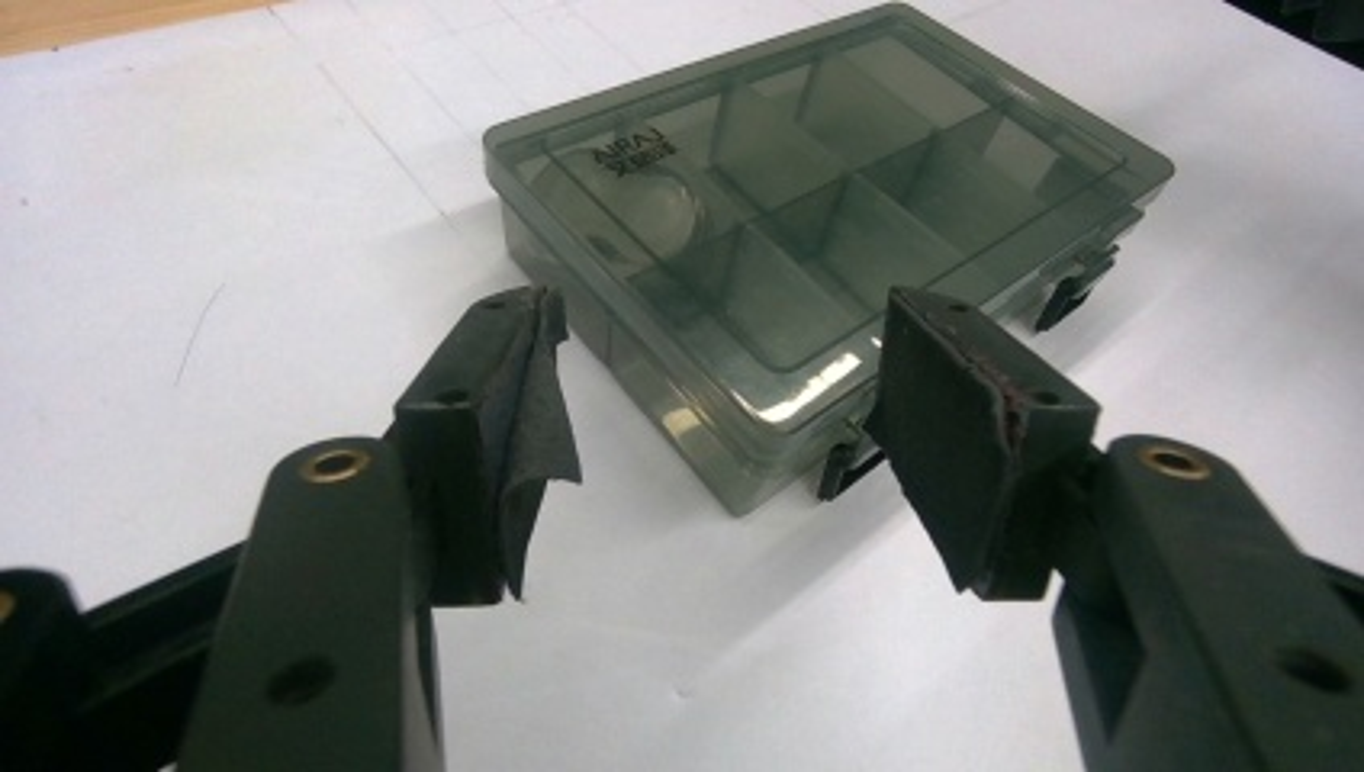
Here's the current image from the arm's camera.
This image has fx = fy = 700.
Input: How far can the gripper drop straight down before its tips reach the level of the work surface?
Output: ~3.8 inches.
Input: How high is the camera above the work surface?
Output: ~7.1 inches.
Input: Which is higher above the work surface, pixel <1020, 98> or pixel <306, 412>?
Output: Pixel <1020, 98>.
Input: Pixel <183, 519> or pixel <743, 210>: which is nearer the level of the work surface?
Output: Pixel <183, 519>.
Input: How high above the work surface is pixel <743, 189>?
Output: ~1.6 inches.
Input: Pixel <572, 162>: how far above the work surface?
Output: ~1.8 inches.
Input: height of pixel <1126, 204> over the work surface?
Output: ~1.8 inches.
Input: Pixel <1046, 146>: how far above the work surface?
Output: ~1.6 inches.
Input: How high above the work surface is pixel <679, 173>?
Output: ~1.7 inches.
